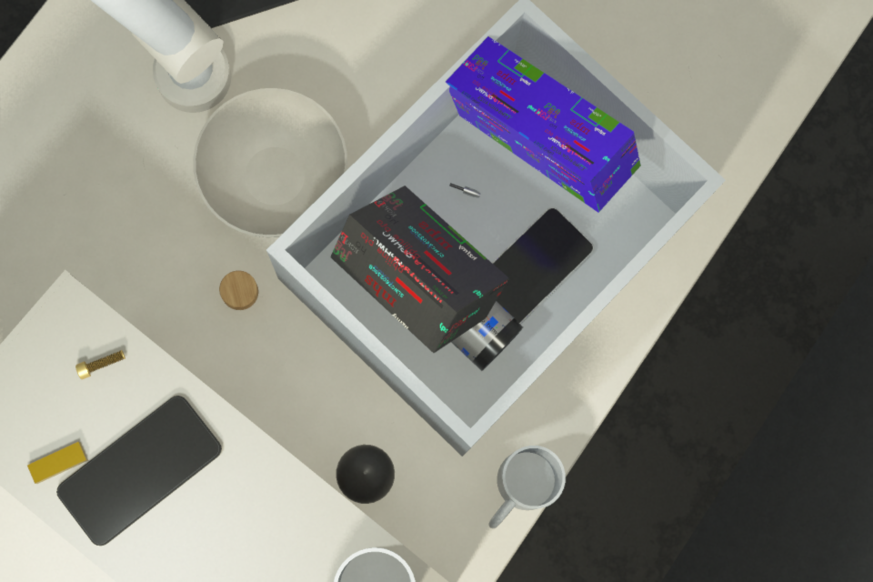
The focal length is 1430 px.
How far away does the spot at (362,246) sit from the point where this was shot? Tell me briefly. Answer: 152 centimeters from the camera.
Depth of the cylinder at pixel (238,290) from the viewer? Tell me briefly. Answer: Around 165 centimeters.
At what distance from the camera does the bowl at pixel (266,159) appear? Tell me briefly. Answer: 170 centimeters.
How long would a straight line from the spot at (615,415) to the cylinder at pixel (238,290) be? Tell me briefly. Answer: Best guess: 113 centimeters.
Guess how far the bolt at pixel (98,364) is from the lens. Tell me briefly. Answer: Roughly 134 centimeters from the viewpoint.
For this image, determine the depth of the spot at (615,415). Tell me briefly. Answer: I'd say 261 centimeters.
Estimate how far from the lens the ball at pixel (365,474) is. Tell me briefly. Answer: Around 158 centimeters.
